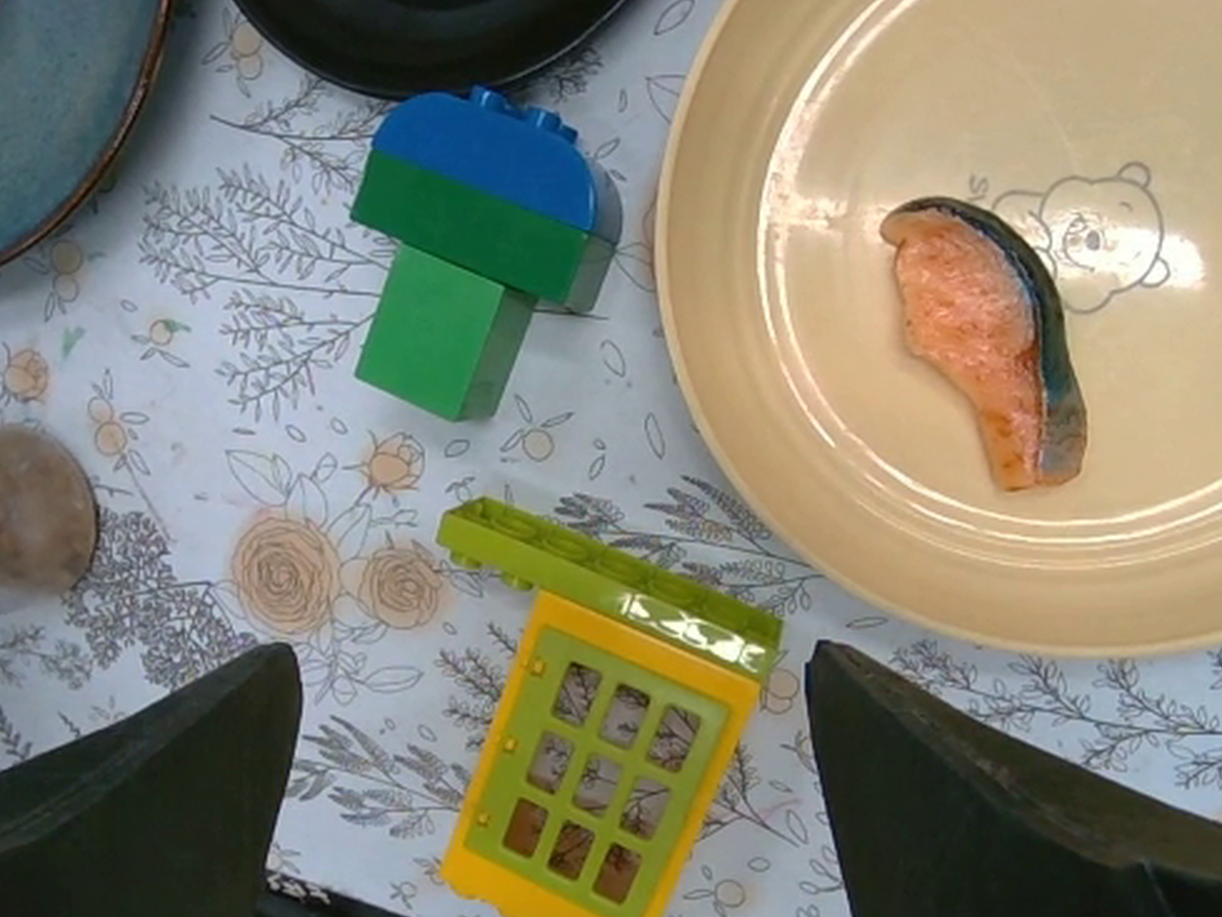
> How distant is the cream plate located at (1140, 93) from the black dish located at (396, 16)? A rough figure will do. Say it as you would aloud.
nineteen centimetres
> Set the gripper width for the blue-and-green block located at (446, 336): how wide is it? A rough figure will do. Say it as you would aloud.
four centimetres
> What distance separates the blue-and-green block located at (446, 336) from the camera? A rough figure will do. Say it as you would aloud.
twenty-six centimetres
